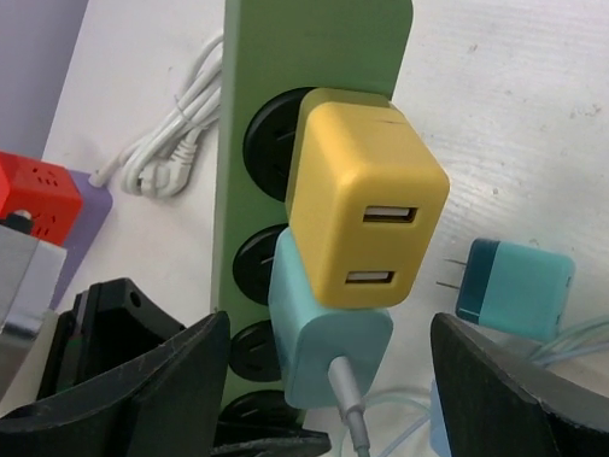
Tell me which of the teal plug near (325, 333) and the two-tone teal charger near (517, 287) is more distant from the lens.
the two-tone teal charger
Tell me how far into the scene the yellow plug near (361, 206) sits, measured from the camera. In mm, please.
98mm
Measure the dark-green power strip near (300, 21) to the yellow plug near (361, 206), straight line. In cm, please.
4.9cm
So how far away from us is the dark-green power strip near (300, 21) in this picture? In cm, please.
11.1cm
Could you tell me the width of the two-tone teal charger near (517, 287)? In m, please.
0.046m
